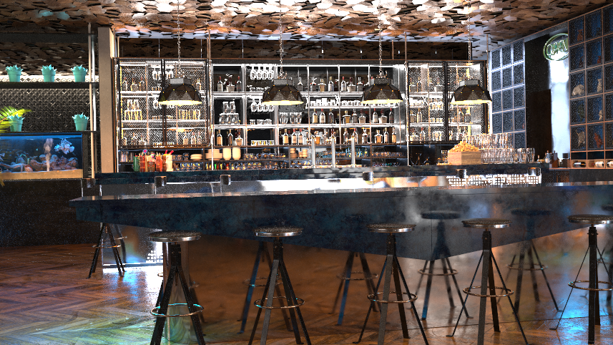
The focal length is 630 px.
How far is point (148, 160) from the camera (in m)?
8.201
